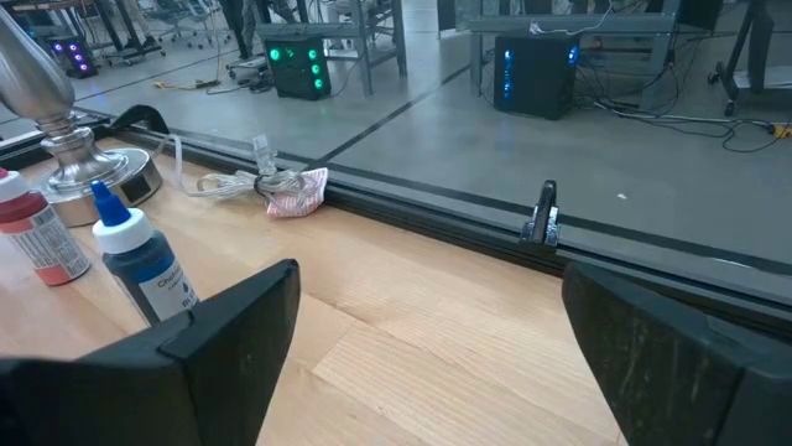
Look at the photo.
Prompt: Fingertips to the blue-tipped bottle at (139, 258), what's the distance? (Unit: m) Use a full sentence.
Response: Measured at the fingertips, my distance to the blue-tipped bottle at (139, 258) is 0.204 meters.

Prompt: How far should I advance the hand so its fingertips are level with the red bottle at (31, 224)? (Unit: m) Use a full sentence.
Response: Looking down the gripper's axis, the fingertips are behind the red bottle at (31, 224) by 0.201 meters.

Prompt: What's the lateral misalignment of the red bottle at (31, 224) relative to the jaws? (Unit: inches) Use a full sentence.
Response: The lateral offset of the red bottle at (31, 224) from the gripper fingertips is 12.0 inches left.

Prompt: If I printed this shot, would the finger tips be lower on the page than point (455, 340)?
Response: No.

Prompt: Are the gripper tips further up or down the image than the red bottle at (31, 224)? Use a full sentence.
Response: In the image, the gripper tips appear further down.

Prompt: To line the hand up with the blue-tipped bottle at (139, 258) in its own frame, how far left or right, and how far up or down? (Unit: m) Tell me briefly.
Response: Move 0.162 meters left and 0.045 meters down.

